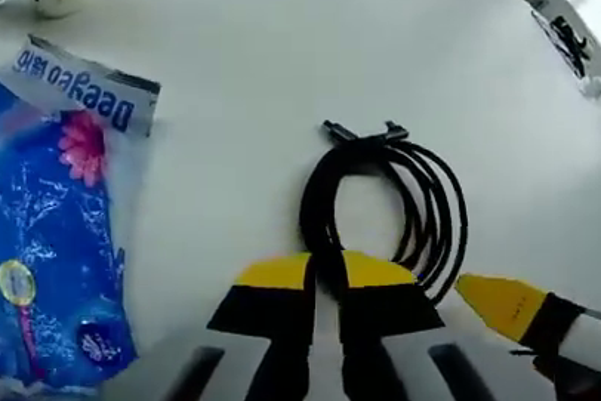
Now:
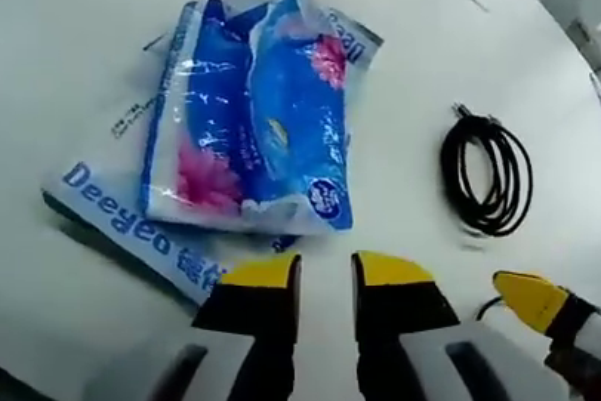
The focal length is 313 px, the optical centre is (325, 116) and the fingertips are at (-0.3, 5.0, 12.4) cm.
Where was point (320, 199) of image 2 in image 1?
[94, 346]
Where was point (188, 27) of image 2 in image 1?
out of view
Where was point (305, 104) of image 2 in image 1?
[53, 219]
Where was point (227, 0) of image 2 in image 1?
out of view
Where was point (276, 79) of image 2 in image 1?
[5, 202]
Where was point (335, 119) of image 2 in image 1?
[97, 227]
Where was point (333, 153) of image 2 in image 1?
[101, 277]
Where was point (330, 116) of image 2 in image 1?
[93, 223]
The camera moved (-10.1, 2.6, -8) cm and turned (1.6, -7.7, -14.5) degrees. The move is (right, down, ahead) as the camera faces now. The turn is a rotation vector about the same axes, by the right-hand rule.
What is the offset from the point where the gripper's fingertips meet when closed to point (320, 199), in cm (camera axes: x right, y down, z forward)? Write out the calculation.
In image 1: (94, 346)
Lens distortion: too large to triangulate
Depth ≈ 15.9 cm
Right of the camera = (x − centre x) × depth ÷ focal length = (320 − 325) × 15.9 ÷ 313 = -0.3 cm
Down from the camera = (y − centre y) × depth ÷ focal length = (199 − 116) × 15.9 ÷ 313 = 4.2 cm
From the fingertips = (right, down, depth) − fingertips = (-0.3, 4.2, 15.9) − (-0.3, 5.0, 12.4) = (0.0, -0.8, 3.5) cm
Between the fingers? no
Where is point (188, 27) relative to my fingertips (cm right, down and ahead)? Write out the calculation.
In image 1: out of view, so can't triangulate
Depth ≈ 16.2 cm
Right of the camera ≈ -7.8 cm
Down from the camera ≈ -5.1 cm
From the fingertips = (right, down, depth) − fingertips = (-7.8, -5.1, 16.2) − (-0.3, 5.0, 12.4) = (-7.5, -10.1, 3.8) cm
Between the fingers? no
